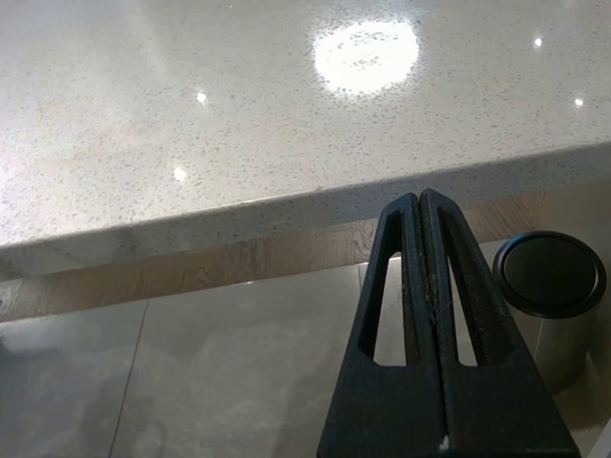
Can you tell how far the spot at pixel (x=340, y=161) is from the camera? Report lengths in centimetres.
Roughly 37.4 cm from the viewpoint.

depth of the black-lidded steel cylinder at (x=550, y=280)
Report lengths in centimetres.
Depth: 83.9 cm.

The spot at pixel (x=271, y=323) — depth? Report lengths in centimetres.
127.2 cm or so.

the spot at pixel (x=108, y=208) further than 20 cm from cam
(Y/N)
Y

